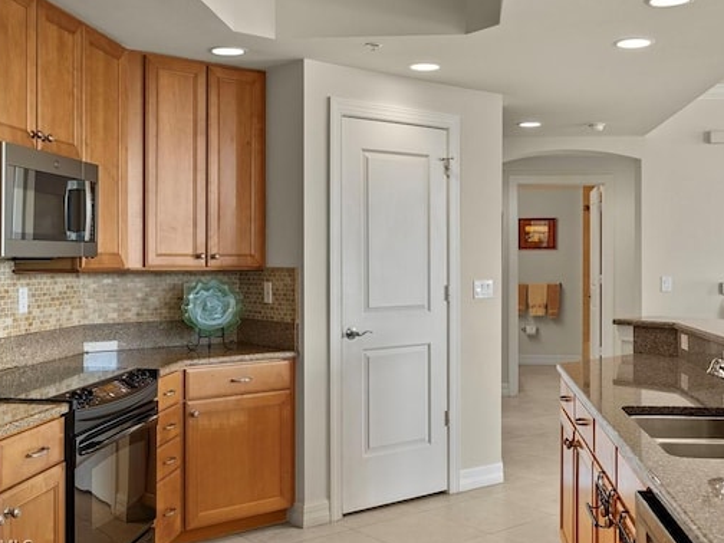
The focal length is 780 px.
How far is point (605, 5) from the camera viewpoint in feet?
9.65

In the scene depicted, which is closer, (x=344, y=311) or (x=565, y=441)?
(x=565, y=441)

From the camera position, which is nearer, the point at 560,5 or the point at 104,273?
the point at 560,5

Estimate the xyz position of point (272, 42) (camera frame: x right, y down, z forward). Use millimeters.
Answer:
(-406, -1039, 3557)

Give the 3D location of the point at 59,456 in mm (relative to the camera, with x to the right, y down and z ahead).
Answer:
(-965, 589, 2562)

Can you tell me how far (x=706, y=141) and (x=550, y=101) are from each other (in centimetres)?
205

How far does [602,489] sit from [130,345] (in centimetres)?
258

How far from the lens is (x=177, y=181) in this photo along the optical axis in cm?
389

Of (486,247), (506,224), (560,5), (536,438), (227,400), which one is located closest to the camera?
(560,5)

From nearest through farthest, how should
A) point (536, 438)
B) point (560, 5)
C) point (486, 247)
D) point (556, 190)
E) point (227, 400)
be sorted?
1. point (560, 5)
2. point (227, 400)
3. point (486, 247)
4. point (536, 438)
5. point (556, 190)

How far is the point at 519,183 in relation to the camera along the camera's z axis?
7.26 meters

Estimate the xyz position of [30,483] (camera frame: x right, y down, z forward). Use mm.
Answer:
(-980, 628, 2381)

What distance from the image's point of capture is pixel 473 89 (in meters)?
4.50

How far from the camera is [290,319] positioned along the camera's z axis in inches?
157

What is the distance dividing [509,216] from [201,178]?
409 cm

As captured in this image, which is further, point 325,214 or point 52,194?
point 325,214

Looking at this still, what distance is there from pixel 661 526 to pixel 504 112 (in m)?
4.09

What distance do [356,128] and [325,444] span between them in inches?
63.7

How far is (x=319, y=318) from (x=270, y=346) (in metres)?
0.33

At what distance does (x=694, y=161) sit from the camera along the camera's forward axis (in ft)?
20.3

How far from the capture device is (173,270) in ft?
13.1

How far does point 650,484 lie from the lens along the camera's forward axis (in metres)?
1.67

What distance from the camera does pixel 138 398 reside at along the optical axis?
122 inches
